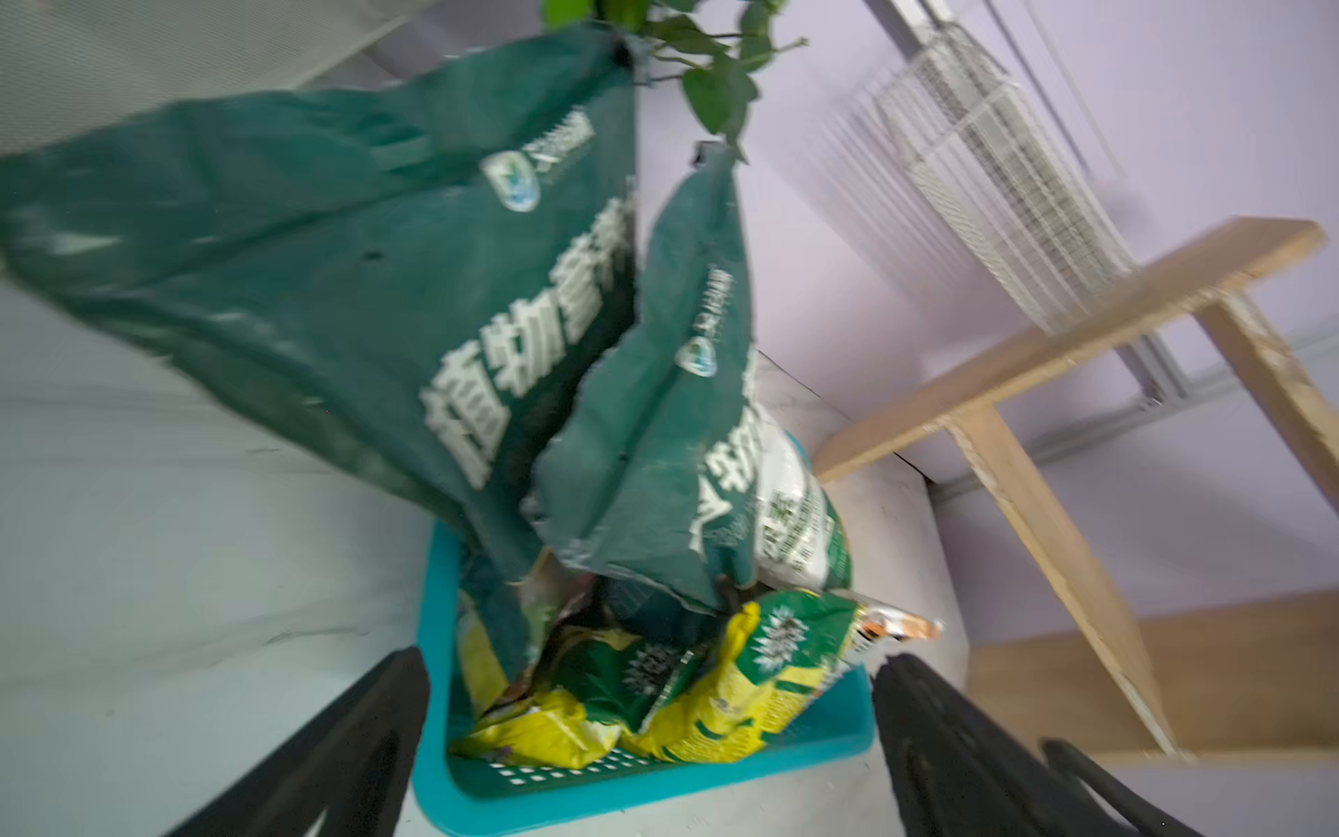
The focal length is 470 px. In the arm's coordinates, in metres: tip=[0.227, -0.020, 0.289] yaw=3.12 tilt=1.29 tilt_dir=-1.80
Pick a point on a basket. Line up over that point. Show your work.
Basket: pixel (476, 797)
Going straight down, the gripper lands at: (438, 779)
Offset right in the picture ≈ 0.017 m
Offset up in the picture ≈ -0.004 m
Picture right, in the arm's axes = (cos(yaw), sin(yaw)) = (cos(3.12), sin(3.12)) = (-1.000, 0.022)
Picture up, in the arm's axes = (-sin(yaw), cos(yaw)) = (-0.022, -1.000)
Move = offset right × picture right + offset up × picture up = 0.017 × (-1.000, 0.022) + (-0.004) × (-0.022, -1.000) = (-0.017, 0.004) m
New position = tip + move = (0.227, -0.020) + (-0.017, 0.004) = (0.210, -0.016) m
Length of the move = √((-0.017)² + 0.004²) = 0.017 m
Lined up before the move (within 0.02 m)? 0.017 < 0.02, so yes
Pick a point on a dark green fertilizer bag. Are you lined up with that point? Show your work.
Dark green fertilizer bag: pixel (639, 503)
Going straight down, the gripper lands at: (438, 779)
Offset right in the picture ≈ 0.012 m
Offset up in the picture ≈ 0.059 m
Picture right, in the arm's axes = (cos(yaw), sin(yaw)) = (cos(3.12), sin(3.12)) = (-1.000, 0.022)
Picture up, in the arm's axes = (-sin(yaw), cos(yaw)) = (-0.022, -1.000)
Move = offset right × picture right + offset up × picture up = 0.012 × (-1.000, 0.022) + 0.059 × (-0.022, -1.000) = (-0.013, -0.059) m
New position = tip + move = (0.227, -0.020) + (-0.013, -0.059) = (0.214, -0.079) m
Length of the move = √((-0.013)² + (-0.059)²) = 0.060 m
Lined up (within 0.02 m)? 0.060 ≥ 0.02, so no
